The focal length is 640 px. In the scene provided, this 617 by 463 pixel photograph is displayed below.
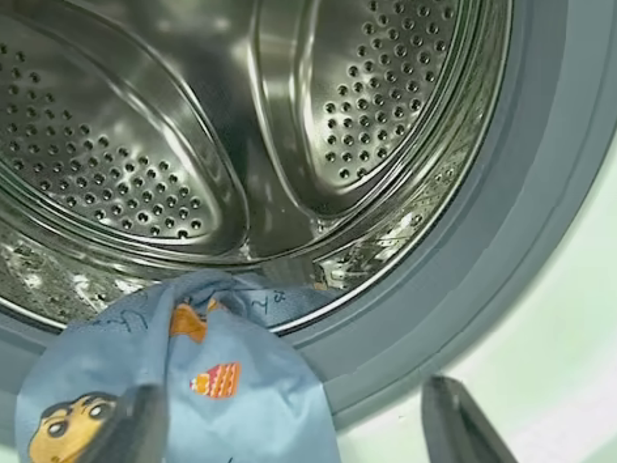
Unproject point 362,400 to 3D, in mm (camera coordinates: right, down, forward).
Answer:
(23, 72, 267)

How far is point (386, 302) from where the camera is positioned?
0.28 m

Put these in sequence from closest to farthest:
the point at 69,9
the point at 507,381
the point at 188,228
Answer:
the point at 507,381 → the point at 69,9 → the point at 188,228

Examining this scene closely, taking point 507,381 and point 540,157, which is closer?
point 540,157

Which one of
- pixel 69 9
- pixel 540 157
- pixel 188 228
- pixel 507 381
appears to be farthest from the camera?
pixel 188 228

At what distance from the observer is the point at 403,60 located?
21.36 inches

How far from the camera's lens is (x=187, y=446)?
0.24 meters

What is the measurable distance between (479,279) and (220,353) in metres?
0.11

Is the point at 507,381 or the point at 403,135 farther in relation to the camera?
the point at 403,135

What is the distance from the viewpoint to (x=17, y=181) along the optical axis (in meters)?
0.55

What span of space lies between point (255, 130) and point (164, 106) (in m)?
0.08

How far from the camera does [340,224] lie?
22.99 inches

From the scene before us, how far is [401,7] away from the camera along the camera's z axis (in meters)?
0.53

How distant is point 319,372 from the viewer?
10.53 inches

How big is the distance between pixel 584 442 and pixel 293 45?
1.194 feet

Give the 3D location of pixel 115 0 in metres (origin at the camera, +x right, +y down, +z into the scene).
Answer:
(-0.145, -0.173, 0.501)

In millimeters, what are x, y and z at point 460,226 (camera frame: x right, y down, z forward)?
(63, -1, 265)

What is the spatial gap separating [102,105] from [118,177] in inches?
2.43

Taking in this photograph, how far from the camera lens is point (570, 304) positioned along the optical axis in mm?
258

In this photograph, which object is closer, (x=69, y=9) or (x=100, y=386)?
(x=100, y=386)

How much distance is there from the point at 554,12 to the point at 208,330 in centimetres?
18.3

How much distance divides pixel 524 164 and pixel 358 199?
345 mm

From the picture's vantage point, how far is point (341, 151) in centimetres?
56.3
